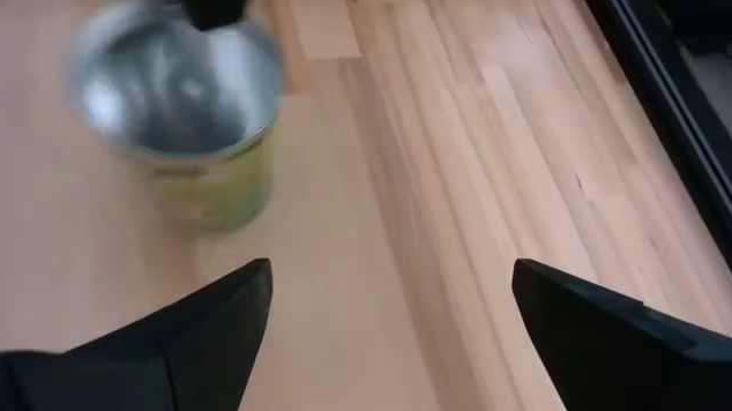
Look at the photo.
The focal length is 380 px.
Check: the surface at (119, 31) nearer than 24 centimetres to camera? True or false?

true

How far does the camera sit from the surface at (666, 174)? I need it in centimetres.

32.0 centimetres

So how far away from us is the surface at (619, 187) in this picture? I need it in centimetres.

30.0 centimetres

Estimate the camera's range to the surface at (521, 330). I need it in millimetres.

236 millimetres

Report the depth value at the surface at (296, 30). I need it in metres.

0.266 metres

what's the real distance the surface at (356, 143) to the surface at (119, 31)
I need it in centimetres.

14.7 centimetres

